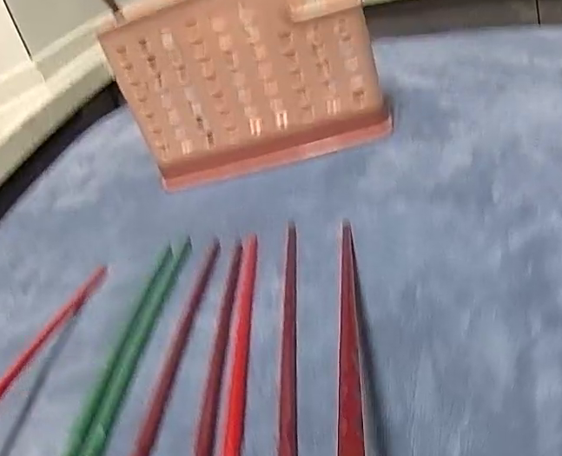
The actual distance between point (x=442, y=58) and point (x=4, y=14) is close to 76.3 centimetres.
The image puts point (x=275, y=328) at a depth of 25.5 centimetres.
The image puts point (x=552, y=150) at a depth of 30.9 centimetres.
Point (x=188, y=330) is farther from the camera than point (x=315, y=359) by 4.4 centimetres.
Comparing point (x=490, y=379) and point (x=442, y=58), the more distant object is point (x=442, y=58).
